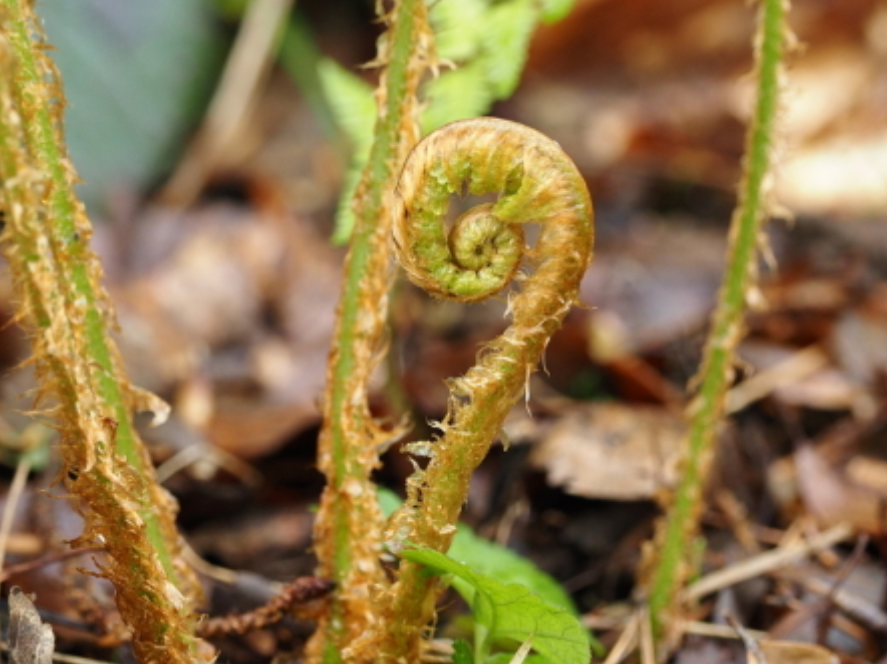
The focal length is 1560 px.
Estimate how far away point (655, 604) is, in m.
0.324
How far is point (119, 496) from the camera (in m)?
0.249
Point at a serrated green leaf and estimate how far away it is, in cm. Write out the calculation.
Pixel: (514, 614)
Edge pixels: (404, 550), (588, 660)
Apparent size = sqrt((588 - 404)^2 + (660 - 550)^2) = 214 px
Real size ≈ 3.6 cm
Depth = focal length * real size / apparent size = 1560 * 3.6 / 214 = 26.2 cm
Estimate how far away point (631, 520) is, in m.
0.384
